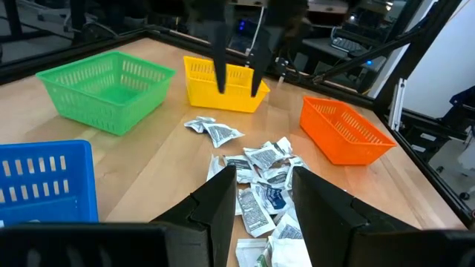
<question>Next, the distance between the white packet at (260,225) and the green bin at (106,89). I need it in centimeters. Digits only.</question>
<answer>32.4</answer>
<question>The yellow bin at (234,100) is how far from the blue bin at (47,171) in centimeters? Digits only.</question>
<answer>29.8</answer>
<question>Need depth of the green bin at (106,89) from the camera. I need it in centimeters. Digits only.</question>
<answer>38.8</answer>
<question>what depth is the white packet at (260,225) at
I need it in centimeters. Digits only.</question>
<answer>24.3</answer>
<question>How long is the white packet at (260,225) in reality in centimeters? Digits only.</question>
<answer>5.4</answer>
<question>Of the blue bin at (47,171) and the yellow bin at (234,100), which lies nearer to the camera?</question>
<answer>blue bin</answer>
